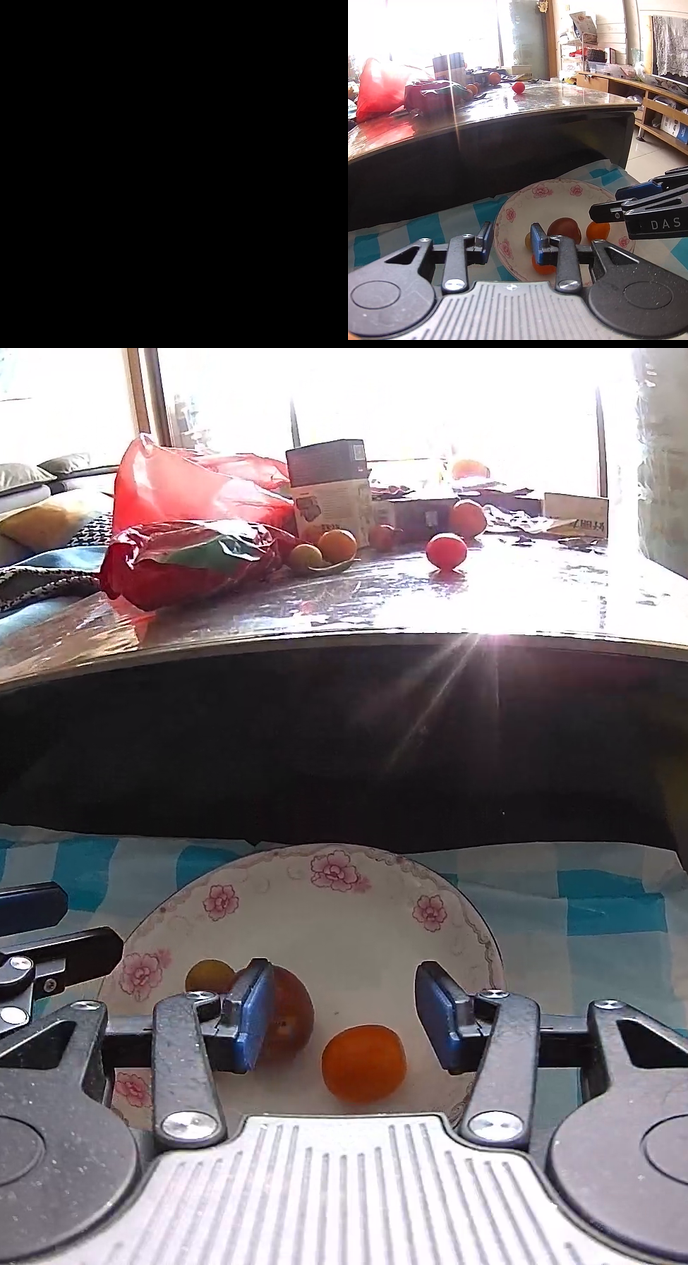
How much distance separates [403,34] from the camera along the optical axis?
1656 mm

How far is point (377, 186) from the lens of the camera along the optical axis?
220 millimetres

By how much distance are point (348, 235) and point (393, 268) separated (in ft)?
1.004

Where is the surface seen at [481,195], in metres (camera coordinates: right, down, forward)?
(-0.057, 0.040, 0.299)

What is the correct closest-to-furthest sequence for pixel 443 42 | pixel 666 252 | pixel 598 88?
pixel 666 252 → pixel 598 88 → pixel 443 42

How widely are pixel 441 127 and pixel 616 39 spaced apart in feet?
6.192

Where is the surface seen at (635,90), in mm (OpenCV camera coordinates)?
(894, -617, 1197)

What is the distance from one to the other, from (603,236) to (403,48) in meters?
2.694

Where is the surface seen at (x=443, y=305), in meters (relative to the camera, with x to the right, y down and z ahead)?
(-0.022, 0.040, 0.045)

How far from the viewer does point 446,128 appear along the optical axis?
0.218 meters

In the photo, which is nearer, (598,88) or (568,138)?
(568,138)

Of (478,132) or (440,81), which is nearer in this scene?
(478,132)

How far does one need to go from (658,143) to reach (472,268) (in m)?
1.389

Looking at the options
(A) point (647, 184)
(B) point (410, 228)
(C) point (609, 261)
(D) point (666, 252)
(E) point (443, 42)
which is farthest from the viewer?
(E) point (443, 42)

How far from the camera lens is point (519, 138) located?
270 mm

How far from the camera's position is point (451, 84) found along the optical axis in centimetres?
28.8

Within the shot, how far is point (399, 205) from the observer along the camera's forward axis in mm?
250

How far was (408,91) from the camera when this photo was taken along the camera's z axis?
0.245 meters

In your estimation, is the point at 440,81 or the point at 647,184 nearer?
the point at 647,184

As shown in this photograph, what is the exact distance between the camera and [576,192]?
11.30 inches

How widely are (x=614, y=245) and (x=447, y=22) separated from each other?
8.953 feet

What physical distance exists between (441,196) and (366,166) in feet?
0.395

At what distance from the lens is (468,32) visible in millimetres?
1982
